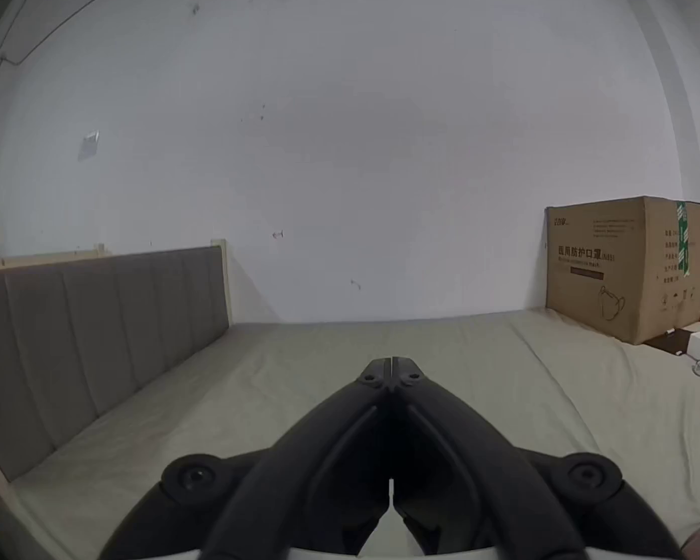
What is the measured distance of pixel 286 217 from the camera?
120.8 cm

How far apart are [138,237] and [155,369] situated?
93.9cm

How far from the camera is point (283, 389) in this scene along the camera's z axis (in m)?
0.69

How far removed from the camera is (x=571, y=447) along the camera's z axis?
34.3cm

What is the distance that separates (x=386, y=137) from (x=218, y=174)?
2.612ft

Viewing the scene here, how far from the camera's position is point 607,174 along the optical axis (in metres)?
1.04

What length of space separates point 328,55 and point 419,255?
1.04 meters

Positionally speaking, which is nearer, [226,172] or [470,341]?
[470,341]

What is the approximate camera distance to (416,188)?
114.9cm

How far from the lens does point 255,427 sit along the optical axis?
527 millimetres

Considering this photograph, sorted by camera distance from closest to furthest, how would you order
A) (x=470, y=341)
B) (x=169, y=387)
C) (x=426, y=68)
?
(x=169, y=387)
(x=470, y=341)
(x=426, y=68)

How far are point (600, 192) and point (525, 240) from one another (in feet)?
1.89

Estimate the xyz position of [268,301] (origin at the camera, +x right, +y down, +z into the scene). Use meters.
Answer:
(-0.368, 0.103, 1.273)

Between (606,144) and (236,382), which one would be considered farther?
(606,144)

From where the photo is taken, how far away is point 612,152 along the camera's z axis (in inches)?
39.75

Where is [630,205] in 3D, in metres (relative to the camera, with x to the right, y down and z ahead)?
(0.905, -0.212, 0.594)

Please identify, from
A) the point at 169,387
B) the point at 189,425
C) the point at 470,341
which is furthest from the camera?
the point at 470,341

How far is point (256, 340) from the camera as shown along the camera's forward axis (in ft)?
3.41

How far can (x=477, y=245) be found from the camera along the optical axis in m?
1.17

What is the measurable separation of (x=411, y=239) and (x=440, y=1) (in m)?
1.32

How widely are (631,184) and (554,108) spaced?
27.25 inches

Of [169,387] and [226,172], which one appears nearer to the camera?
[169,387]

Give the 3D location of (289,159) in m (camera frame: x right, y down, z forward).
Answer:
(-0.275, -0.518, 1.165)
